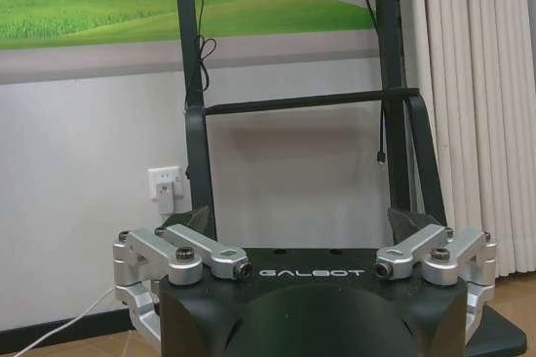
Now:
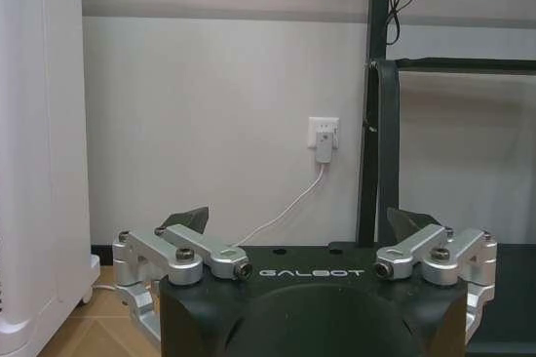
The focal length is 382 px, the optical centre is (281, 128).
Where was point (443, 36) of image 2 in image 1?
[272, 74]
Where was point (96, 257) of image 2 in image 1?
out of view
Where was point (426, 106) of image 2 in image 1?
[266, 143]
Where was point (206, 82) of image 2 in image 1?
[31, 147]
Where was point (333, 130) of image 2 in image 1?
[174, 179]
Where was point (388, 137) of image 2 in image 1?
[197, 186]
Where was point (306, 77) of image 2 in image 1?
[139, 129]
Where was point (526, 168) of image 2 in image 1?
[372, 188]
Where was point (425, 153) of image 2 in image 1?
[273, 188]
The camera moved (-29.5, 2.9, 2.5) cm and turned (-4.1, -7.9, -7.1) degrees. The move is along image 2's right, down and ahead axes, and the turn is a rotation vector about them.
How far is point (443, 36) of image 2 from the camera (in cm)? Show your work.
Match in image 1: (272, 74)
Lens distortion: small
With the camera's turn undone = (272, 74) rotated by (4.1, 7.9, 7.1) degrees = (334, 48)
Disparity in x = 334 - 443 = -109 px
Pixels from centre = 334 - 281 = 53 px
Depth = (focal length × move right - pixels from centre × move ahead) / disparity = (382 × (-29.5) - 53 × 2.5) / (-109) = (-11269 - 132.5) / (-109) = -11401.5 / (-109) = 104.6 cm
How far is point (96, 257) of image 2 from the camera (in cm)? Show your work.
Match in image 1: out of view, so can't triangulate
Estimated depth ≈ 89.5 cm
